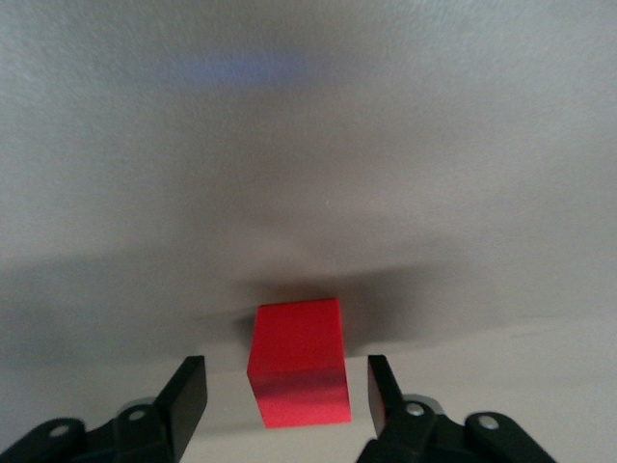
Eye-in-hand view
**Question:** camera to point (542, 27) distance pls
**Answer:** 0.103m.

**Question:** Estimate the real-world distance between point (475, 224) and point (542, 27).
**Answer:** The distance is about 0.064m.

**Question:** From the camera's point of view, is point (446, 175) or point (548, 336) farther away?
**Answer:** Point (548, 336) is the more distant one.

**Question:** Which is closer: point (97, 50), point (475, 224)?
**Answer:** Point (97, 50) sits closer.

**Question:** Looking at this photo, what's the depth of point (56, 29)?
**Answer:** Around 0.104m.

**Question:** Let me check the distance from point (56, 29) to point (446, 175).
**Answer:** About 0.125m, straight-line.

